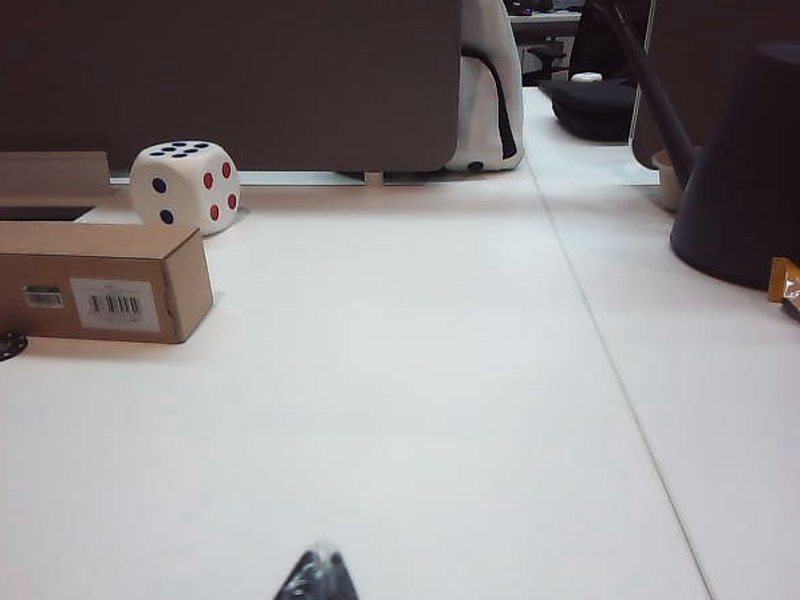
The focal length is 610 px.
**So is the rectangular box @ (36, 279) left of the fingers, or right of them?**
left

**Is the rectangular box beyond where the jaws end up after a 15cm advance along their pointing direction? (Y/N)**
Y

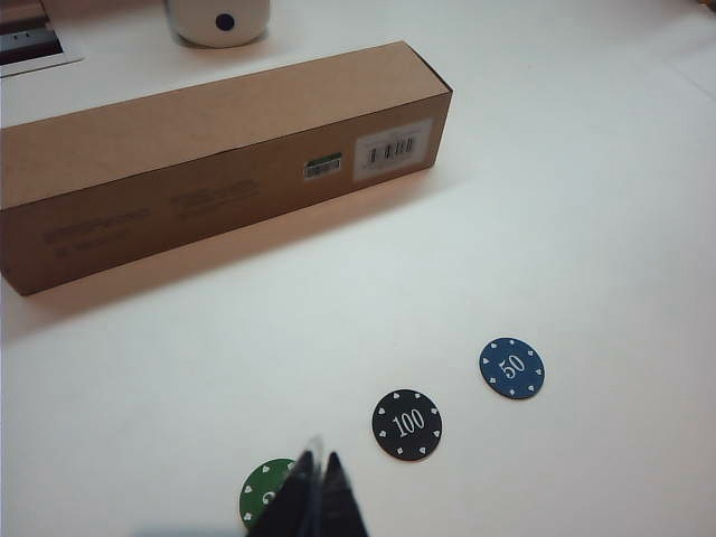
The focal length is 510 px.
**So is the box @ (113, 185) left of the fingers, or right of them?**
left

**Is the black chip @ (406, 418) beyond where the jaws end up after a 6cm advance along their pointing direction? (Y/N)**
Y

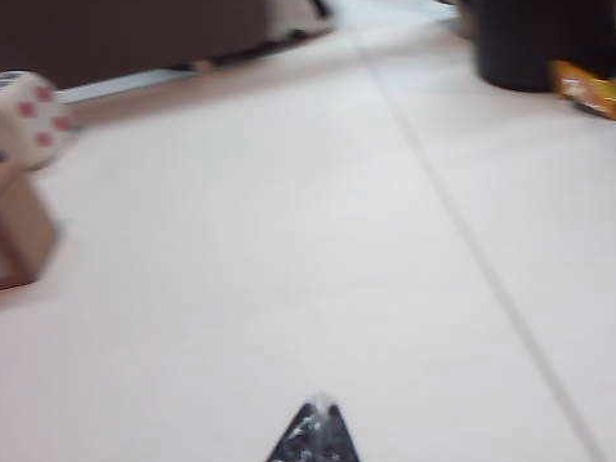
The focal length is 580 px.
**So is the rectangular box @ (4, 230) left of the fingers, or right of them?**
left

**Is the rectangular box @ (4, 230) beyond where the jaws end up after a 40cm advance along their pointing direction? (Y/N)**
N

